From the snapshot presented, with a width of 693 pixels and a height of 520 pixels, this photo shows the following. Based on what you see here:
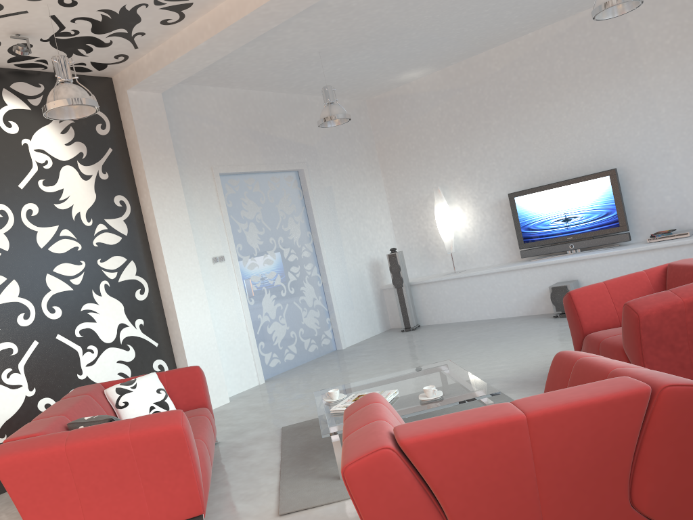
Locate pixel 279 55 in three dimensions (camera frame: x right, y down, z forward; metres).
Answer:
(-0.72, -2.20, 6.48)

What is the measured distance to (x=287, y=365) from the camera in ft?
24.3

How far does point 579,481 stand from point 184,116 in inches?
232

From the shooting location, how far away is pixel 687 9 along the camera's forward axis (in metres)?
6.56

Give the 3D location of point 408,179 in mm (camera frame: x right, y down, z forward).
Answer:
(939, -1216, 9098)

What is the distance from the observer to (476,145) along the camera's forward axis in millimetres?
8325

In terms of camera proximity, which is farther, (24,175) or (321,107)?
(321,107)

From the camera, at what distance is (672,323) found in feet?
11.0

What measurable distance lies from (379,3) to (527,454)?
4.85 metres

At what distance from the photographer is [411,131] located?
8.93 meters

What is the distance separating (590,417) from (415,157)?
24.4ft

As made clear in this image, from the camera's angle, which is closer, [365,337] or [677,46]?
[677,46]

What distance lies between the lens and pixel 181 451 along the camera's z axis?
3075 millimetres

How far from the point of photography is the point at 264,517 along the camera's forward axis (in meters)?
3.24

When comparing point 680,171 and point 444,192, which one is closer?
point 680,171

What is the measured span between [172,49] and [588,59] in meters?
4.89

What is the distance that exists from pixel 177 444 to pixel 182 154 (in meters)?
4.18

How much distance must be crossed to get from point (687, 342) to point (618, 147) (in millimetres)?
4428

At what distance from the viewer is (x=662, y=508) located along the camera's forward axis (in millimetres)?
1870

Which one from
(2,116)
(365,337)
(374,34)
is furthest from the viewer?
(365,337)

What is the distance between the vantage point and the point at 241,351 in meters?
6.77

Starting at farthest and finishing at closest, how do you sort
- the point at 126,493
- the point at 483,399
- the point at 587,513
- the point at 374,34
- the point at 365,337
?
the point at 365,337, the point at 374,34, the point at 483,399, the point at 126,493, the point at 587,513

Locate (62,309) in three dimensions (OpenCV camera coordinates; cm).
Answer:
(-252, 44, 533)
